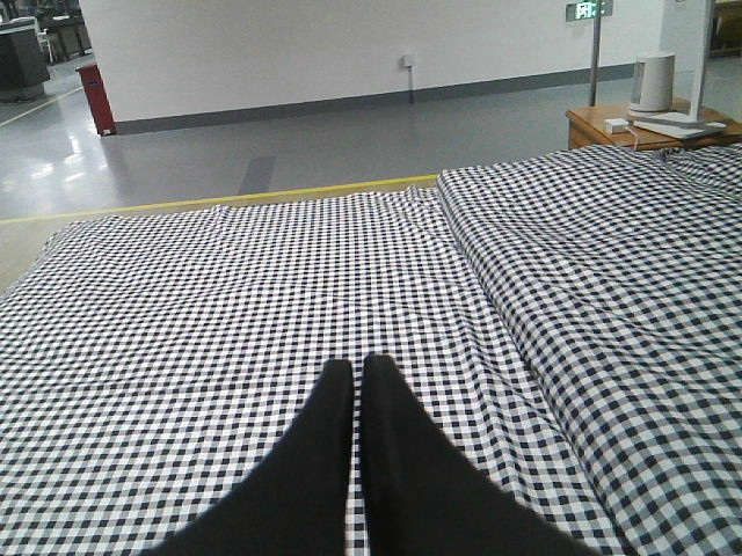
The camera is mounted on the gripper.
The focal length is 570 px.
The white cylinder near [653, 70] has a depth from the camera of 6 feet.
